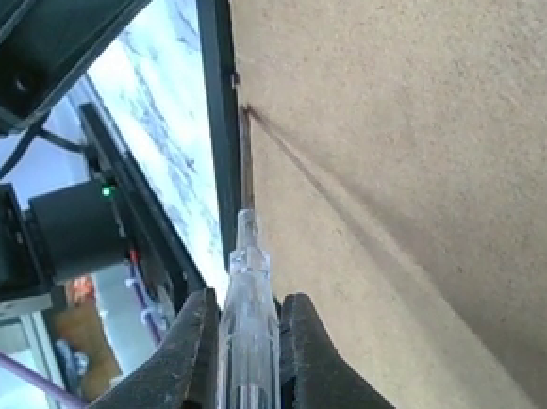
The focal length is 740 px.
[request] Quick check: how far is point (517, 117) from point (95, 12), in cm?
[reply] Measured point to point, point (517, 117) and point (95, 12) are 13.8 centimeters apart.
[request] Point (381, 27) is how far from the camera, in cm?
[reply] In this image, the depth of point (381, 27) is roughly 13.7 centimeters.
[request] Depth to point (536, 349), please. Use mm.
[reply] From the lens, point (536, 349) is about 124 millimeters away.
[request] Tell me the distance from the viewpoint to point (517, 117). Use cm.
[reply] The camera sees point (517, 117) at a depth of 11.0 centimeters.
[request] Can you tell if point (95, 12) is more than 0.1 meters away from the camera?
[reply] yes
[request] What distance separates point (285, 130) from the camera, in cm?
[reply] The distance between the lens and point (285, 130) is 19.8 centimeters.
